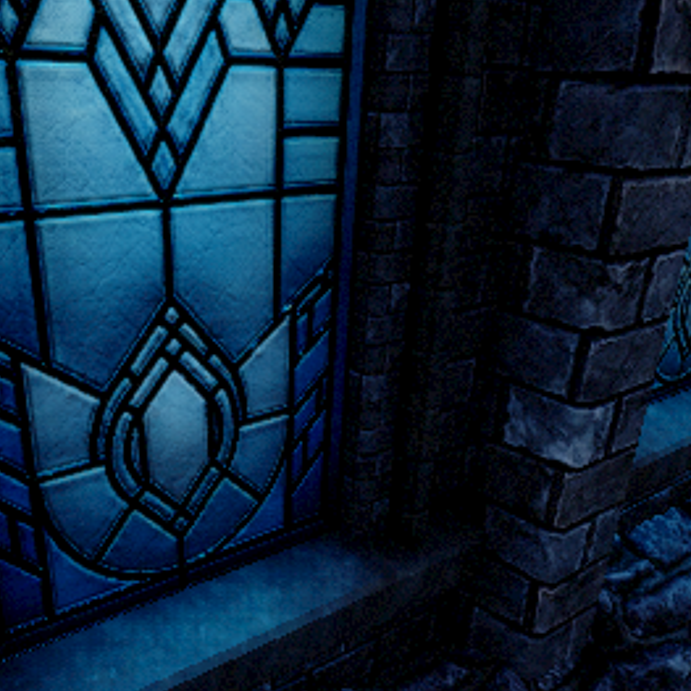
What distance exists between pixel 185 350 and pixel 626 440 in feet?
5.69

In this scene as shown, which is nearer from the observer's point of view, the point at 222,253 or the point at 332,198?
the point at 222,253

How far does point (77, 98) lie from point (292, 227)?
2.31 ft

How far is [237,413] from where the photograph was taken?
251cm

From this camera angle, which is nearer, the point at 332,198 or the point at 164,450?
the point at 164,450

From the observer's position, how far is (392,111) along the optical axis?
2.55 metres

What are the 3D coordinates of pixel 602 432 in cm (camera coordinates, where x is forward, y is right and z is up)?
(302, 91, -33)

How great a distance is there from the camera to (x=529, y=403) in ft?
10.1

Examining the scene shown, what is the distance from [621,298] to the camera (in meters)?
2.83

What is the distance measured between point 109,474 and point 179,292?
0.52m

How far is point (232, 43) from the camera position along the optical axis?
2.23m

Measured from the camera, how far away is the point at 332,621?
8.83 ft

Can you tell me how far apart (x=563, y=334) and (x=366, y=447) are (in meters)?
0.76

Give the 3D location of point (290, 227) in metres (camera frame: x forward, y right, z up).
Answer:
(2.48, -0.16, 0.31)

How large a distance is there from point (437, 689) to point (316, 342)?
1.58 m

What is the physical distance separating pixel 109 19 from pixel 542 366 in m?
1.75

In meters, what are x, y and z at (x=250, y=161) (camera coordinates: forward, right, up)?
(2.34, -0.25, 0.45)

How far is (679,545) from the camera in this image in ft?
14.7

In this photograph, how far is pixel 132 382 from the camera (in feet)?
7.33

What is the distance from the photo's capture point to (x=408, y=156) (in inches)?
103
